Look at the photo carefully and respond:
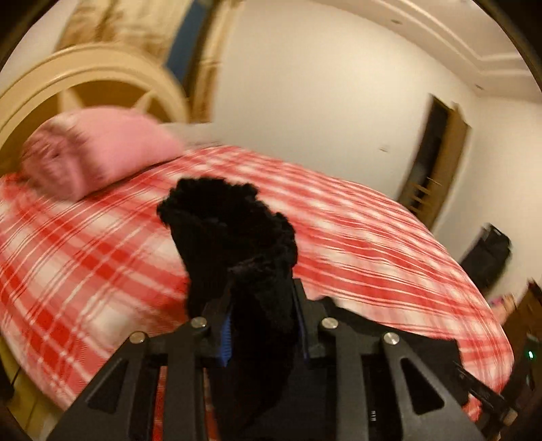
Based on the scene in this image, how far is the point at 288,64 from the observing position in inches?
62.60

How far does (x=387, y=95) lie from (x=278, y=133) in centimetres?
139.9

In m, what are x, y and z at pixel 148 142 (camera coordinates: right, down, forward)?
(-0.359, -0.273, 0.528)

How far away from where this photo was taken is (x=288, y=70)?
162.3 centimetres

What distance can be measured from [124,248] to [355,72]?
2.497 m

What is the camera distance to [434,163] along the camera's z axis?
2.015 m

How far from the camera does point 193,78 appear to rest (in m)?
1.286

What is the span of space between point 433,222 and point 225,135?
2.817m

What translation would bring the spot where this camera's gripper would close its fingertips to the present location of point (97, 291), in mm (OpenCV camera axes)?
(-220, 44, 69)

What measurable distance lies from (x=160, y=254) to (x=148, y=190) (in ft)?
0.901

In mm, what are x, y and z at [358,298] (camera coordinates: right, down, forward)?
(172, 123, 342)

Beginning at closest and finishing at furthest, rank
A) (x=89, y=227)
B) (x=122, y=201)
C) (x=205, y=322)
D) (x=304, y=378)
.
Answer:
(x=205, y=322)
(x=304, y=378)
(x=89, y=227)
(x=122, y=201)

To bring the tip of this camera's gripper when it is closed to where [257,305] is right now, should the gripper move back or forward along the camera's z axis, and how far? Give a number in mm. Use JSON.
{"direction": "back", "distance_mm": 35}

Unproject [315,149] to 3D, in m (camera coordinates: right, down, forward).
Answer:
(0.535, -0.865, 2.026)

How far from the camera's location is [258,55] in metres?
1.527

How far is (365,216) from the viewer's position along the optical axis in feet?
2.558

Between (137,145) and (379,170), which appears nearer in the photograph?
(137,145)

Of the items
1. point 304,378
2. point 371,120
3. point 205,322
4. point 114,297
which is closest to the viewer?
point 205,322

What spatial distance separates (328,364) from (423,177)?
3.064 m

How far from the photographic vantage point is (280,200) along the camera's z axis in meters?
0.665

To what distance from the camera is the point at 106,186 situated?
411 millimetres

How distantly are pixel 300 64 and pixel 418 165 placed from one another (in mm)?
1905

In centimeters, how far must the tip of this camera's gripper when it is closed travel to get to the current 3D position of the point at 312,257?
30.9

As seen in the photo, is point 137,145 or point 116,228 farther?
point 137,145

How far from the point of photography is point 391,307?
0.333 m

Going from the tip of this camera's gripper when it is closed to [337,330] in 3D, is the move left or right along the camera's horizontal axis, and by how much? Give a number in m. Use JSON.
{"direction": "right", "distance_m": 0.029}

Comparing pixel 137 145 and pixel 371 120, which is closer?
pixel 137 145
